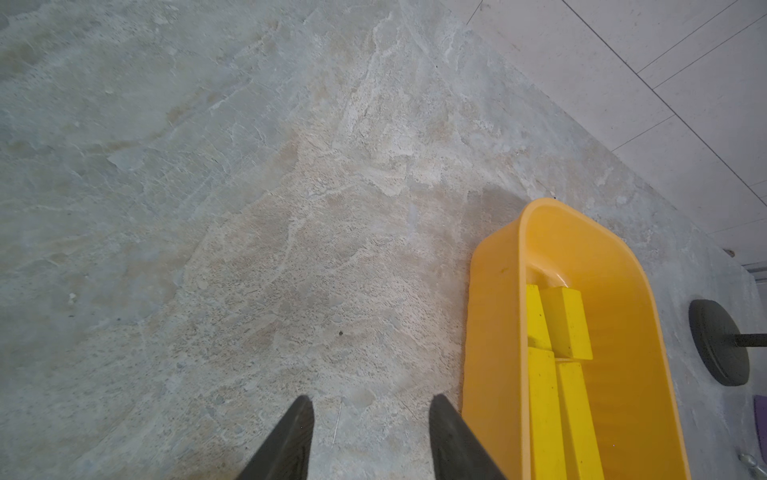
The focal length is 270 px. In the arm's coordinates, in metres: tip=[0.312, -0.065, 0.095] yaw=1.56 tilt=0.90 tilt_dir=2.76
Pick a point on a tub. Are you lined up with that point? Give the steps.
Tub: at (493, 333)
Where the gripper would land if lowered vertically: (318, 383)
Offset right in the image ≈ 0.112 m
Offset up in the image ≈ 0.028 m
Image right, in the arm's axes = (cos(yaw), sin(yaw)) = (cos(1.56), sin(1.56)) = (0.011, 1.000)
Image up, in the arm's axes = (-sin(yaw), cos(yaw)) = (-1.000, 0.011)
Move = offset right × image right + offset up × image up = 0.112 × (0.011, 1.000) + 0.028 × (-1.000, 0.011) = (-0.027, 0.112) m
Goal = tip + move = (0.312, -0.065) + (-0.027, 0.112) = (0.285, 0.047) m
Length of the move = √((-0.027)² + 0.112²) = 0.115 m
Lined up (within 0.02 m)? 0.115 ≥ 0.02, so no
